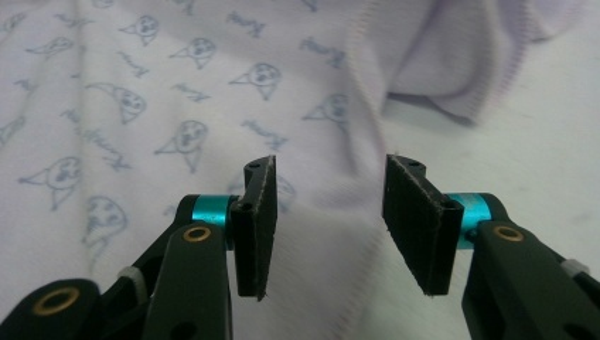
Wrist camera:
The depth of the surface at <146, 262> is 6.5 centimeters.
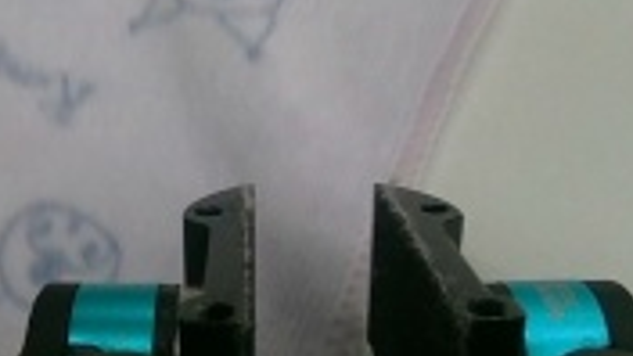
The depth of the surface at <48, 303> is 7.7 centimeters.
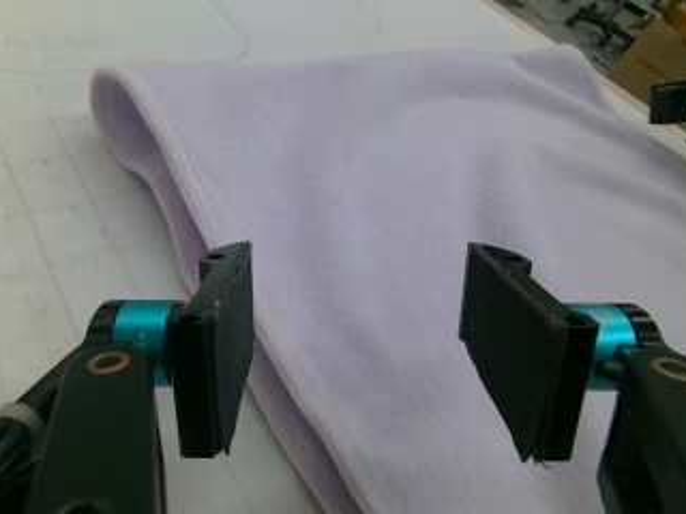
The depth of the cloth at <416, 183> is 21.8 centimeters.
